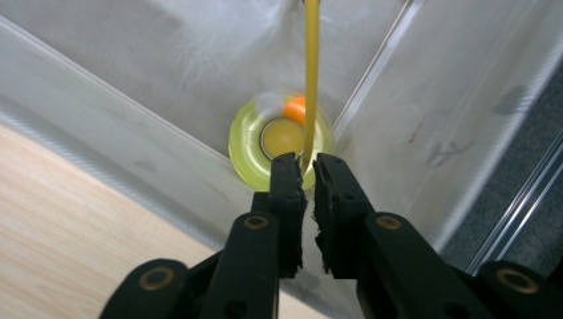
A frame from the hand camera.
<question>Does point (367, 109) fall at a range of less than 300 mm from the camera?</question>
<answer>Yes.</answer>
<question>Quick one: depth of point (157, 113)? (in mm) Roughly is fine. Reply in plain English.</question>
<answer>That's 279 mm.</answer>
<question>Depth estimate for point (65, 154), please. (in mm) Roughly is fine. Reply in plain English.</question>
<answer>88 mm from the camera.</answer>
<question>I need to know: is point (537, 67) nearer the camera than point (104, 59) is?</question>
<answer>Yes.</answer>
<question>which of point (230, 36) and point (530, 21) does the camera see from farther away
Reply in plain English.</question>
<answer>It would be point (230, 36).</answer>
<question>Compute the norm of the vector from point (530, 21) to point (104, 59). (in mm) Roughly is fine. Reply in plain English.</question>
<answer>Best guess: 313 mm.</answer>
